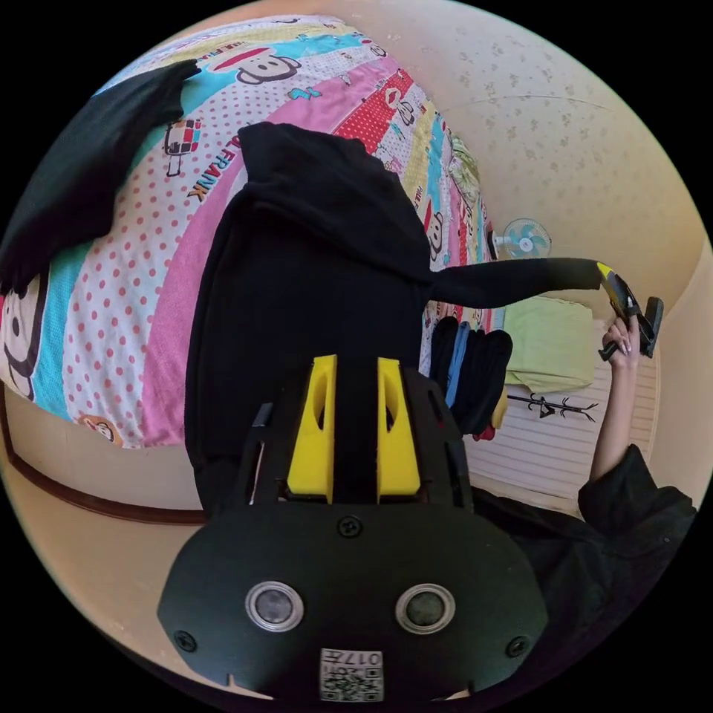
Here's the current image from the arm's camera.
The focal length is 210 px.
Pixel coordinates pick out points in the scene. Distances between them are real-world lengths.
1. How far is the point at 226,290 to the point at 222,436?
17.3 centimetres.
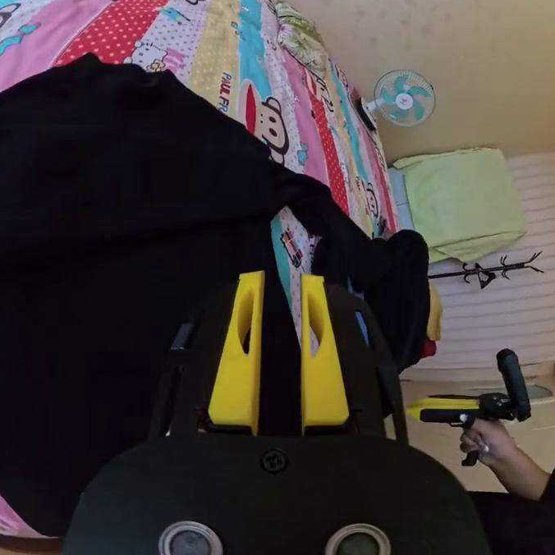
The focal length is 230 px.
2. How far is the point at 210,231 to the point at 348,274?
31.2 centimetres.
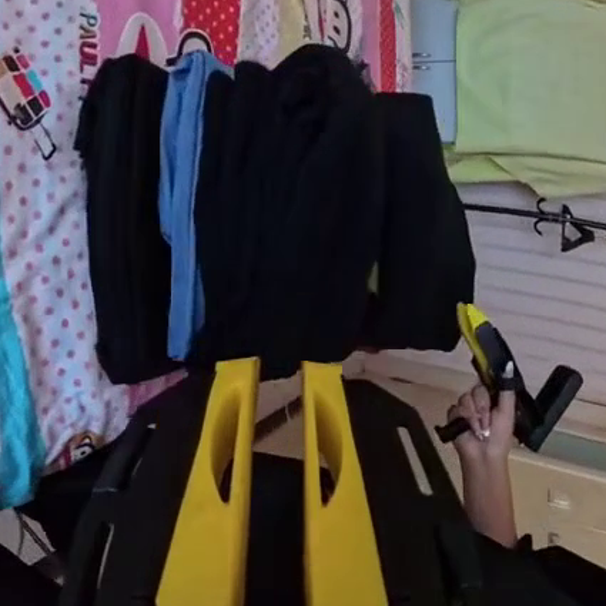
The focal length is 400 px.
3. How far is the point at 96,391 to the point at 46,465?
8.9 centimetres.
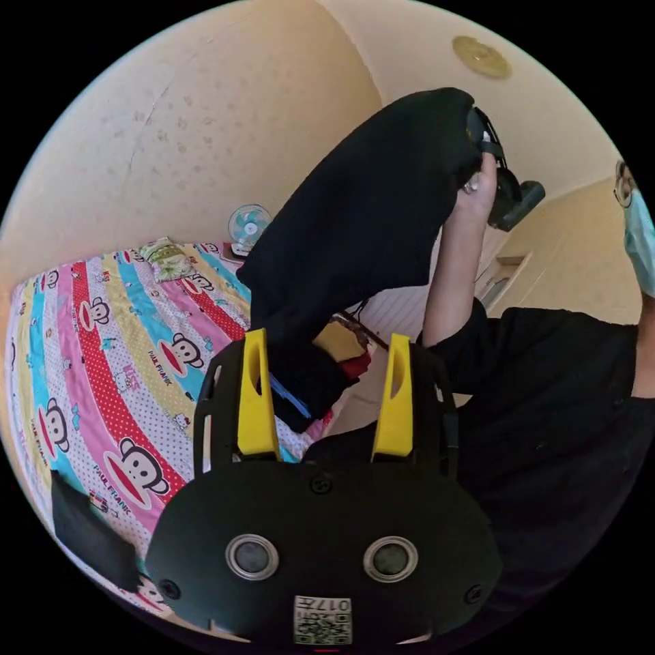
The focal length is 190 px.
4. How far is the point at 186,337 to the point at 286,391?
51.9 centimetres.
